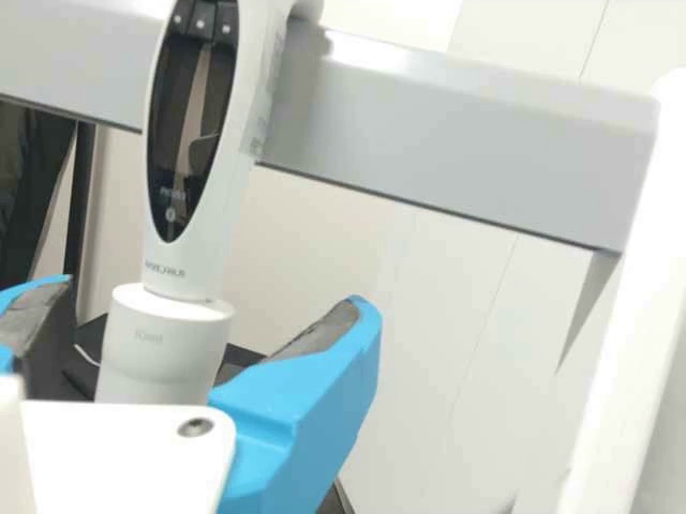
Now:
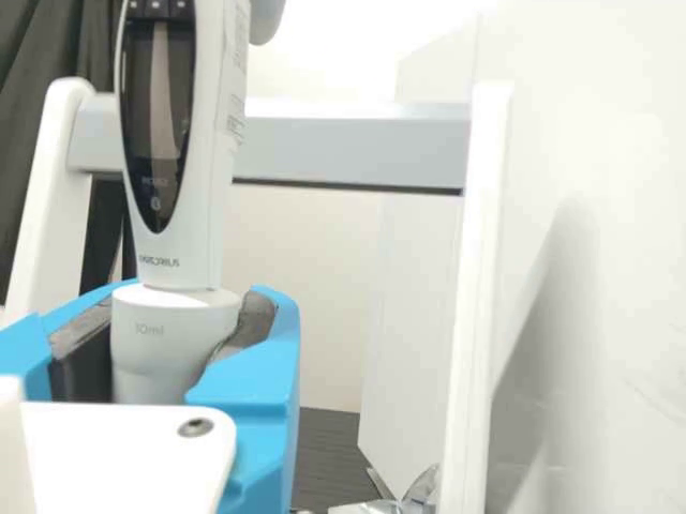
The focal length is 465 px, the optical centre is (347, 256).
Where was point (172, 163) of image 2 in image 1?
moved
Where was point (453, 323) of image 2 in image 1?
[562, 477]
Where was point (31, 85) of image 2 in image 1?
out of view
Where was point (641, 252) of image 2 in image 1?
out of view
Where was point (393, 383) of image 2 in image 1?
[387, 403]
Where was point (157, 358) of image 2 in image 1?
moved
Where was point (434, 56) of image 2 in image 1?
out of view
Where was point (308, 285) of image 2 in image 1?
[290, 230]
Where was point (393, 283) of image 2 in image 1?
[408, 282]
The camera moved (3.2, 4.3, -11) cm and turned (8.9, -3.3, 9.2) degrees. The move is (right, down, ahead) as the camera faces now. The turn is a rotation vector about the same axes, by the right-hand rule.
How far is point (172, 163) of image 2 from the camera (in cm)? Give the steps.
Match in image 1: it moved, so can't triangulate
Depth ~ 9.6 cm
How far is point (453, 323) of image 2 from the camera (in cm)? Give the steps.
Match in image 1: (562, 477)
Lens distortion: small
Without the rotation = (562, 477) rotated by (-8.9, 3.3, -9.2) degrees = (660, 537)
Parallax in y = 537 - 323 = 214 px
Pixels from centre = 537 - 256 = 281 px
Depth = (focal length * move down - pixels from centre * move ahead) / parallax = (465 * 4.3 - 281 * (-11)) / 214 = (1999.5 - (-3091)) / 214 = 5090.5 / 214 = 23.8 cm
